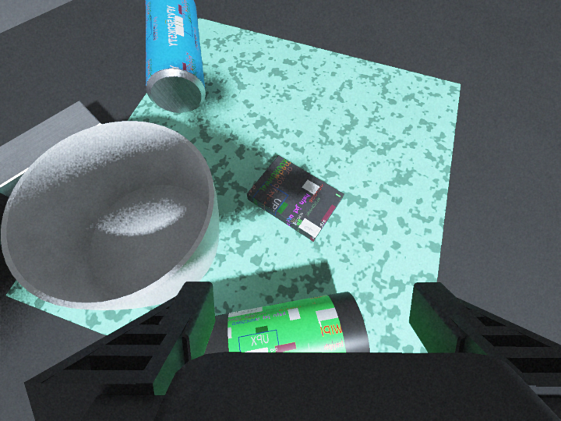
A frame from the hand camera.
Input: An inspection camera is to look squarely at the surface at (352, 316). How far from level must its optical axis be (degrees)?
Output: 73
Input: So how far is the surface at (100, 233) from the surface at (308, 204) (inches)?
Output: 7.0
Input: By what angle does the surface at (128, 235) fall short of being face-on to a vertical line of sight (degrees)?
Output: 0
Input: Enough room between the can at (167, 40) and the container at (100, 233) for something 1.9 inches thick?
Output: yes
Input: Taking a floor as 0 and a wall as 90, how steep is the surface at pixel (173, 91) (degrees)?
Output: 90
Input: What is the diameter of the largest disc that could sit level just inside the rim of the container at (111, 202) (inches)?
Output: 4.7
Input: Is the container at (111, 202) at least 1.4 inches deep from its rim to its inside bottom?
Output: yes
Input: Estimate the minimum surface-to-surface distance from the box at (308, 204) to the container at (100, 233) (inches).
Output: 1.1
